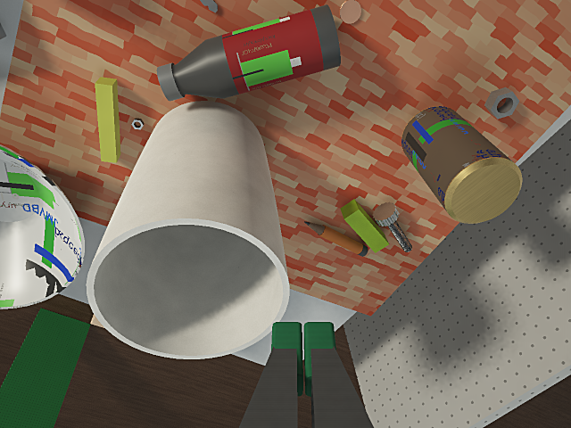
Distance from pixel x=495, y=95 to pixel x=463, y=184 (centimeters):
14.0 cm
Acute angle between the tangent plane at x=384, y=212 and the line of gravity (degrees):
0 degrees
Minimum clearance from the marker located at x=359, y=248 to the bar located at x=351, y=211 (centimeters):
0.6 cm
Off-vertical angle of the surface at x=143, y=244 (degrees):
1 degree
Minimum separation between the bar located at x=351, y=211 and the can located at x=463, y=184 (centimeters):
7.6 cm
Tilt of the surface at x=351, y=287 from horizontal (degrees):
0 degrees
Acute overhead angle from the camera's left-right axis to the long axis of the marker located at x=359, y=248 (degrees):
34 degrees
